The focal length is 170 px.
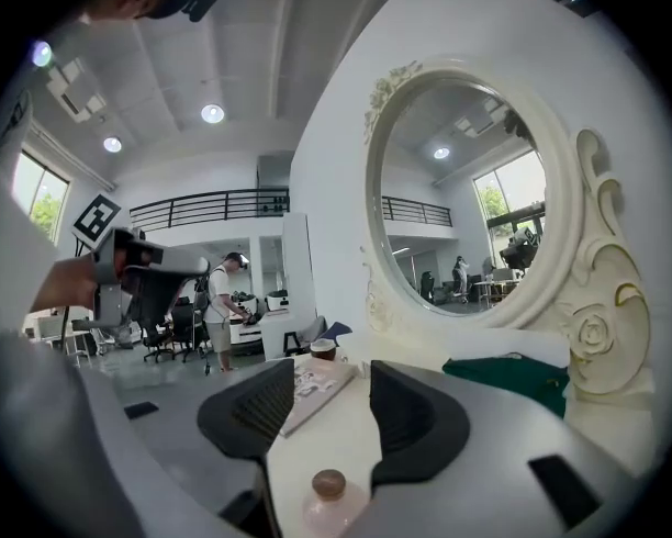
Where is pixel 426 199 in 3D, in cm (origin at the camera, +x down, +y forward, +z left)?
(-16.8, 35.4, -21.7)

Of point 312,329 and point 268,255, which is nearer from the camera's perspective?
point 312,329

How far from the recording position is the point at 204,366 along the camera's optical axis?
1.973 m

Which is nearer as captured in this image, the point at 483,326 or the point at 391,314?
the point at 483,326

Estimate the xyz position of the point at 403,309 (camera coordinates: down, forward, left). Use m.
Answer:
(0.102, 0.400, -0.173)

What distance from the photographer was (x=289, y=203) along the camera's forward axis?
3.650 metres

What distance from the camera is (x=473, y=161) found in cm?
22.6

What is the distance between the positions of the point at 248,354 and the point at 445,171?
3.193 meters

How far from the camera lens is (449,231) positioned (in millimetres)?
307

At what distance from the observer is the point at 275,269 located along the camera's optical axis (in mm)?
3639

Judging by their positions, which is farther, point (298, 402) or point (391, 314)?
point (391, 314)

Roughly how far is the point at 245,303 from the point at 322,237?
2.190 metres

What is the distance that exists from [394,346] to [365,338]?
0.411ft

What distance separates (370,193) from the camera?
51.5 centimetres

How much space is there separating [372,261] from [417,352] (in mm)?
296

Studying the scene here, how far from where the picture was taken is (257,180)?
3659mm

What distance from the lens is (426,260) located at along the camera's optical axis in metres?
0.372

